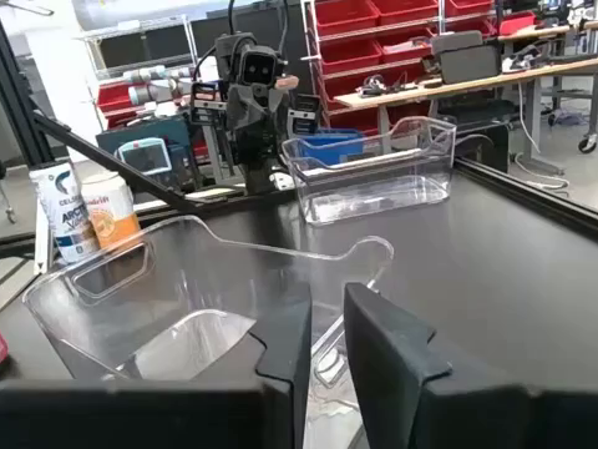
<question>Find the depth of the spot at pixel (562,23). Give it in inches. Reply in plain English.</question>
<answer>The spot at pixel (562,23) appears at a camera distance of 127.9in.</answer>
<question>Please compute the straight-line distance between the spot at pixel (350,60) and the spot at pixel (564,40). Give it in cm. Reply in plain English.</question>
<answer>From the spot at pixel (350,60) to the spot at pixel (564,40) it is 159.6cm.</answer>
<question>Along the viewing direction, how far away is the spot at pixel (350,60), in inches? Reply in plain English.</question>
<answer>The distance between the lens and the spot at pixel (350,60) is 128.9in.</answer>
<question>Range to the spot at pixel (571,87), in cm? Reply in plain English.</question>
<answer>The camera is separated from the spot at pixel (571,87) by 380.5cm.</answer>
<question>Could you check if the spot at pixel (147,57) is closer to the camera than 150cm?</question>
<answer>No.</answer>
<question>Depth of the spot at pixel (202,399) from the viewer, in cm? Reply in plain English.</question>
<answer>Relative to the camera, the spot at pixel (202,399) sits at a depth of 3.5cm.</answer>
